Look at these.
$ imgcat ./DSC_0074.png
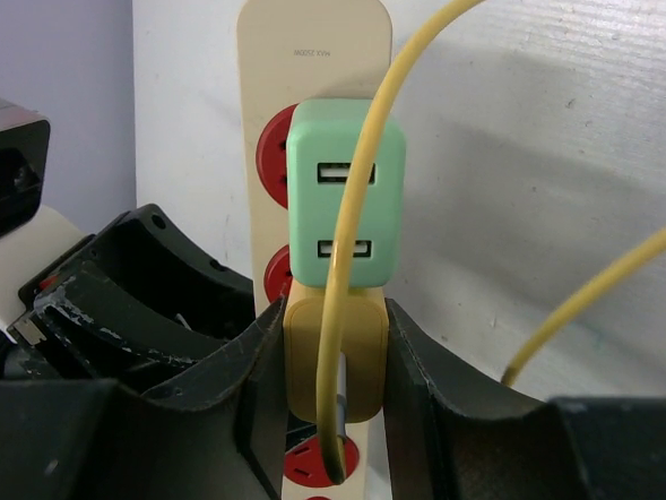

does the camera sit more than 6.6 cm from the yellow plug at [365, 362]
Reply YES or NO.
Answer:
YES.
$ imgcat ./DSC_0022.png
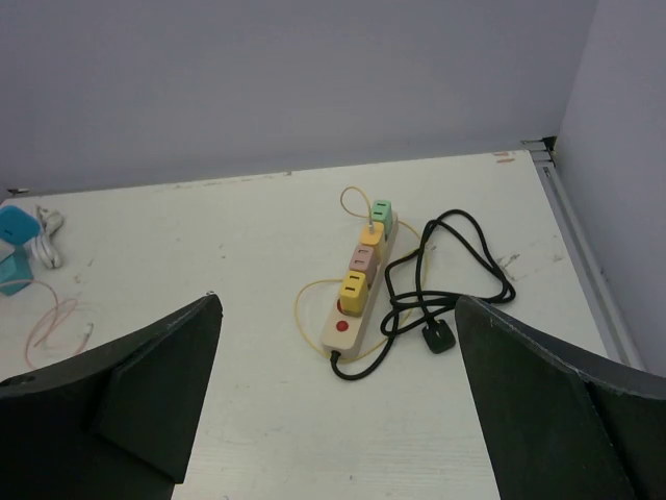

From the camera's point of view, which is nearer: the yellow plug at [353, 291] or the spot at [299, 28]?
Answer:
yellow plug at [353, 291]
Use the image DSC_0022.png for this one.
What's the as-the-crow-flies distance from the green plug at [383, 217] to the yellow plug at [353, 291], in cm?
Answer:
12.8
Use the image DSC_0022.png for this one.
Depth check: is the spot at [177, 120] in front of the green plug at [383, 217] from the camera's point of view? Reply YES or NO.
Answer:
NO.
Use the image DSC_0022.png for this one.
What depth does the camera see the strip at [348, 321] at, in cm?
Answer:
52.9
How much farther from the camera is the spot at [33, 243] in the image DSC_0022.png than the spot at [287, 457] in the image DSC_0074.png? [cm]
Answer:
54.0
